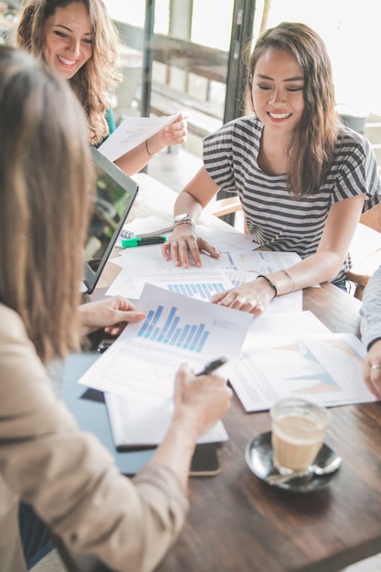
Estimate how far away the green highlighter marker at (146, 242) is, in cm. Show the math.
Edge pixels: (120, 243), (166, 238)
Real size across the line of sight ~ 12.8 cm
Apparent size = sqrt((166 - 120)**2 + (243 - 238)**2) = 46 px
Focal length ~ 560 px
Depth = focal length * real size / apparent size = 560 * 12.8 / 46 = 155.8 cm
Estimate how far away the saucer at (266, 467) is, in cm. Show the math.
Edge pixels: (244, 453), (335, 473)
Real size across the line of sight ~ 13.6 cm
Apparent size = sqrt((335 - 244)**2 + (473 - 453)**2) = 93 px
Depth = focal length * real size / apparent size = 560 * 13.6 / 93 = 81.9 cm
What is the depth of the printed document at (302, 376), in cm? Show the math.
Edge pixels: (229, 379), (363, 362)
Real size across the line of sight ~ 25.1 cm
Apparent size = sqrt((363 - 229)**2 + (379 - 362)**2) = 135 px
Depth = focal length * real size / apparent size = 560 * 25.1 / 135 = 104.1 cm
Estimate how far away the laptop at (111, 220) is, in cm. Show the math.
Edge pixels: (99, 151), (88, 294)
Real size across the line of sight ~ 33.1 cm
Apparent size = sqrt((99 - 88)**2 + (294 - 151)**2) = 143 px
Depth = focal length * real size / apparent size = 560 * 33.1 / 143 = 129.6 cm
